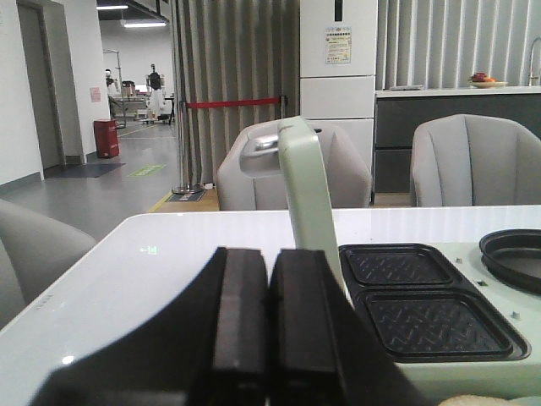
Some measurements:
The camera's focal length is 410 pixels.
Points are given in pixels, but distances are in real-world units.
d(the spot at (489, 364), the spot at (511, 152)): 1202mm
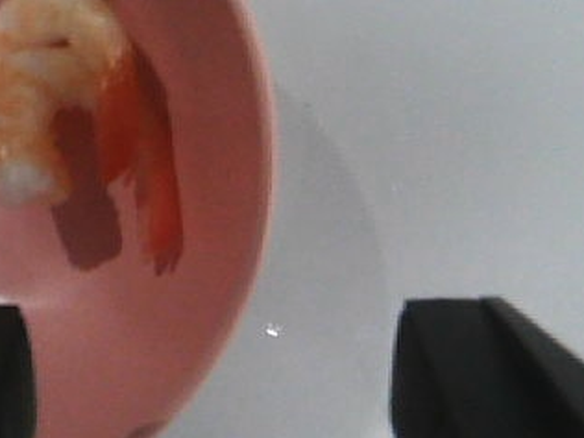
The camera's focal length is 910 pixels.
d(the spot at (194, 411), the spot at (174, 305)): 53mm
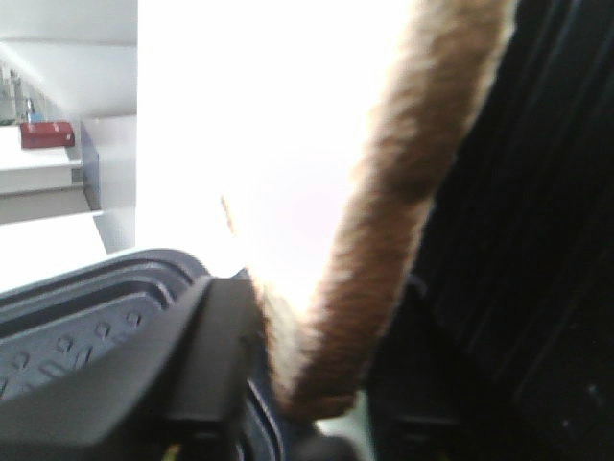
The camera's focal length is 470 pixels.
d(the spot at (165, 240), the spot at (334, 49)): 491mm
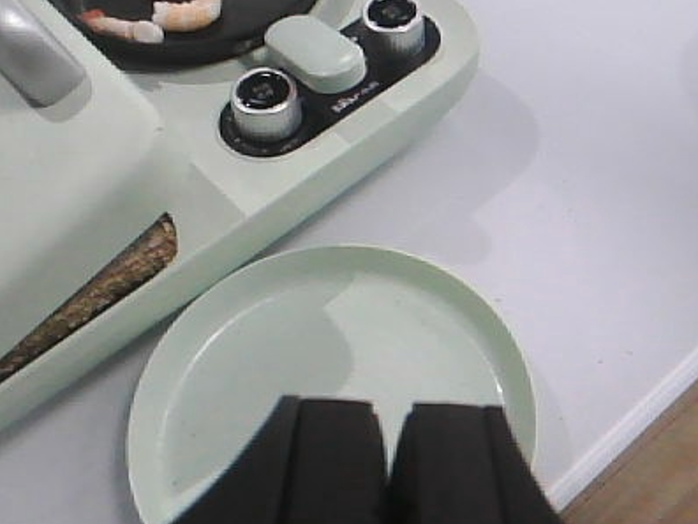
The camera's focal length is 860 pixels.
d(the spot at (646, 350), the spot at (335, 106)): 195mm
